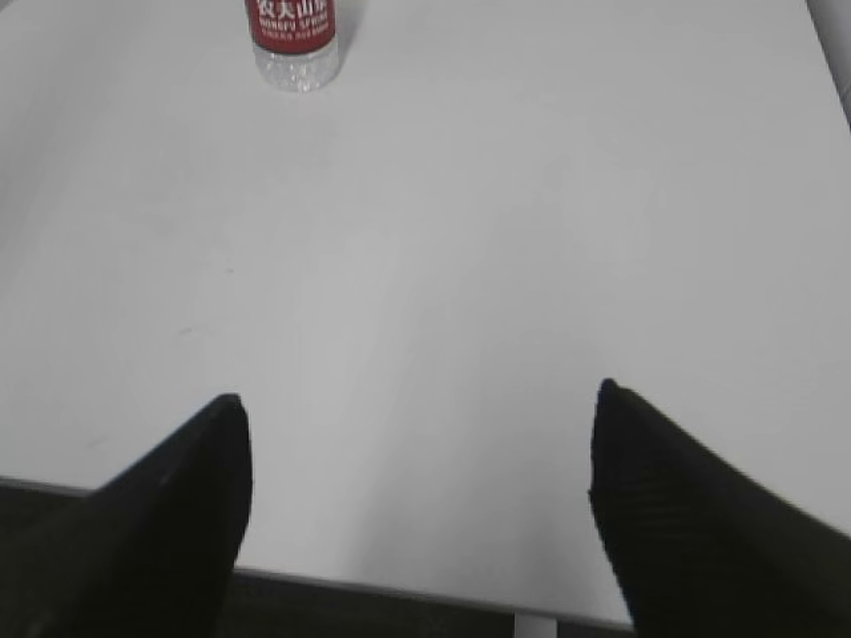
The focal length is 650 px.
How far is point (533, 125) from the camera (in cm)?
50.6
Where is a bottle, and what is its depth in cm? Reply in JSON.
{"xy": [294, 32], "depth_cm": 45.5}
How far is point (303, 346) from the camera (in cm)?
38.1
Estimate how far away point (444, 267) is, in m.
0.42
